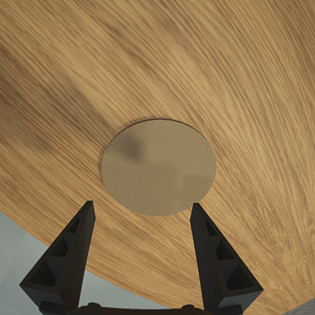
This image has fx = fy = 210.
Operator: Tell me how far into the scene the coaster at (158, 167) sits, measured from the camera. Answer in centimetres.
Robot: Approximately 17.9cm
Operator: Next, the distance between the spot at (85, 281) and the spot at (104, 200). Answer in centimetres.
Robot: Approximately 190.1cm
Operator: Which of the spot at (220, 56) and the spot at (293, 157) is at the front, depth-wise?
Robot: The spot at (220, 56)
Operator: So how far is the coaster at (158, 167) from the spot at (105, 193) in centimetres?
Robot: Approximately 6.0cm
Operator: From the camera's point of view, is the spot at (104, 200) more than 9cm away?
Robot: Yes
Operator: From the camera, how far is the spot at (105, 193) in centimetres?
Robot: Approximately 19.8cm
